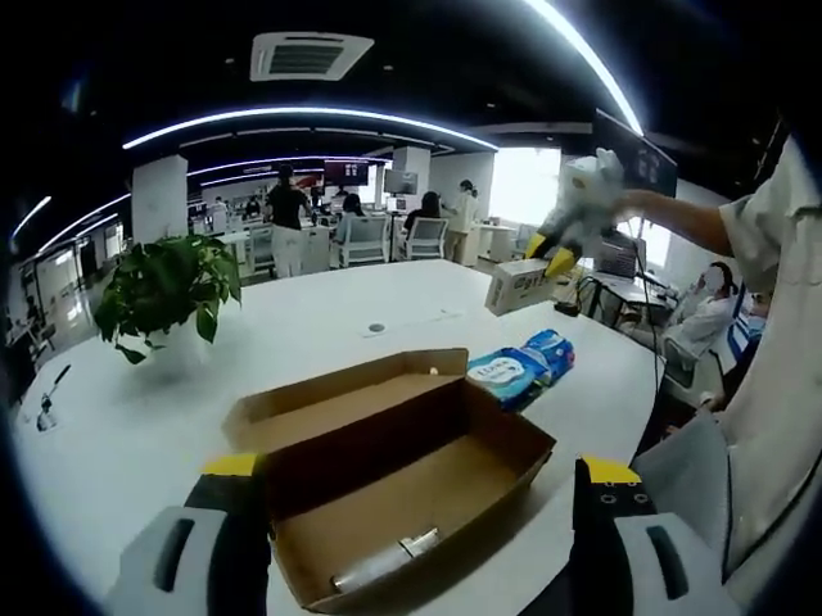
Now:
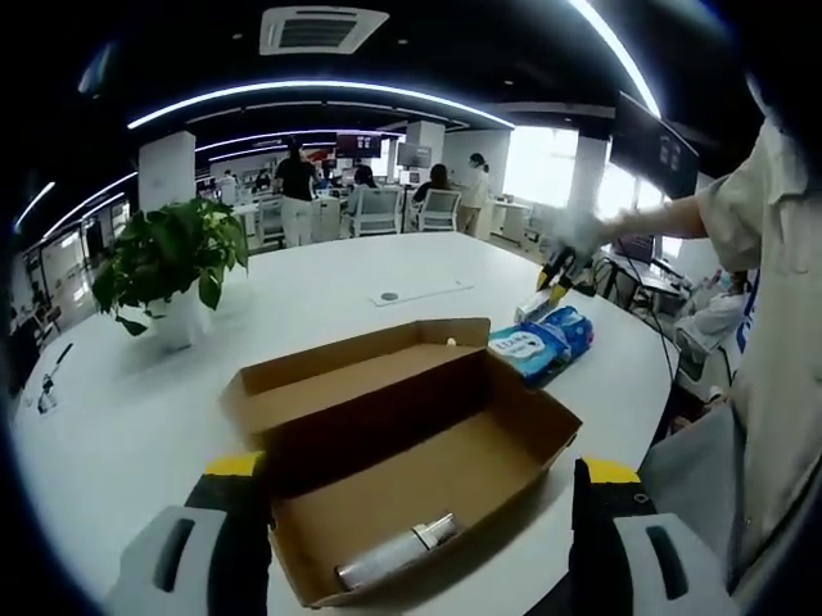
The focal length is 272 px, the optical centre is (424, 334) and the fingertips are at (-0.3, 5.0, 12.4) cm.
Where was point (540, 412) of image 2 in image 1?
[516, 433]
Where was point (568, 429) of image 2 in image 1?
[543, 448]
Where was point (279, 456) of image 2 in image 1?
[277, 479]
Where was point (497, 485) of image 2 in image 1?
[476, 503]
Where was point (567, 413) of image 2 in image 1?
[541, 434]
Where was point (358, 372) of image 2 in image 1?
[349, 401]
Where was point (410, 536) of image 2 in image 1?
[398, 549]
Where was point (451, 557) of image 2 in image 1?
[436, 567]
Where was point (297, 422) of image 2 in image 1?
[294, 448]
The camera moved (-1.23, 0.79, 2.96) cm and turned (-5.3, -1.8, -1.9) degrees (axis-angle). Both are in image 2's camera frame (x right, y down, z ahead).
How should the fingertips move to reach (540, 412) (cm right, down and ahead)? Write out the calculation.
In image 1: (516, 433)
Lens distortion: too large to triangulate
Depth ≈ 27.8 cm
Right of the camera ≈ 13.1 cm
Down from the camera ≈ 8.8 cm
Offset = (right, down, depth) - fingertips = (13.1, 8.8, 27.8) - (-0.3, 5.0, 12.4) = (13.4, 3.8, 15.4) cm
Between the fingers? no
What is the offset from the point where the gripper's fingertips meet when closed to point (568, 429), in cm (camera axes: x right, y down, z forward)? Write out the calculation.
In image 1: (543, 448)
Lens distortion: too large to triangulate
Depth ≈ 24.8 cm
Right of the camera ≈ 15.4 cm
Down from the camera ≈ 10.1 cm
Offset = (right, down, depth) - fingertips = (15.4, 10.1, 24.8) - (-0.3, 5.0, 12.4) = (15.7, 5.1, 12.4) cm
Between the fingers? no
